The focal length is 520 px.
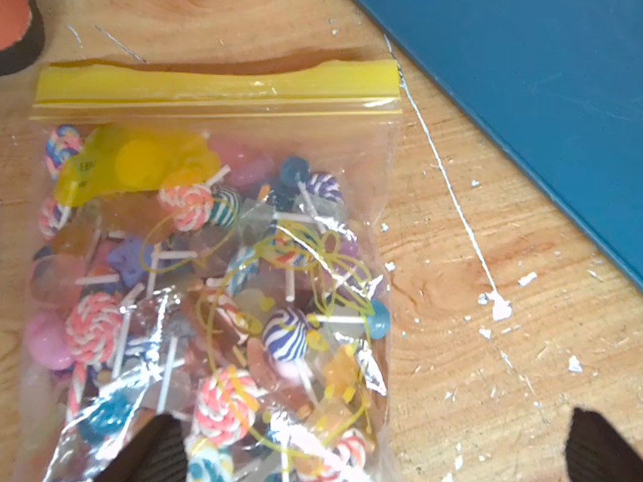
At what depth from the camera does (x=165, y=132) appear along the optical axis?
9.43 inches

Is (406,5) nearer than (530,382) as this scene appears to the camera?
No

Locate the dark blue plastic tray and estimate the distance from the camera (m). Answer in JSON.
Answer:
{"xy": [582, 18], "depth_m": 0.288}

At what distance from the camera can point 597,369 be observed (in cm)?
25.8

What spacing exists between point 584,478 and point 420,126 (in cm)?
20.7

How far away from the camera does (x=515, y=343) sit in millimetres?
258

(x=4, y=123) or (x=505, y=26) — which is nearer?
(x=4, y=123)

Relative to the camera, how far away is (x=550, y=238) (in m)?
0.267

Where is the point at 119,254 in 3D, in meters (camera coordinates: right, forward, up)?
(-0.082, 0.228, -0.003)

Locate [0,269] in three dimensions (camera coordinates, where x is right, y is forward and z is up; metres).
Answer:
(-0.142, 0.252, -0.009)

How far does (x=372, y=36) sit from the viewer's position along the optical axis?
0.924ft

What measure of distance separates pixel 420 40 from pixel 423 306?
0.137 m

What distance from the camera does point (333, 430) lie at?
222 mm

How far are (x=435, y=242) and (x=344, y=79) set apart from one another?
90mm

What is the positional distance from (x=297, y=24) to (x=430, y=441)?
0.688 ft

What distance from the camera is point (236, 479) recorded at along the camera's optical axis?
21.6 cm

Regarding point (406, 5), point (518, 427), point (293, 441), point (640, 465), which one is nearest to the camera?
point (640, 465)

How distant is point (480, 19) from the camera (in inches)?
11.19
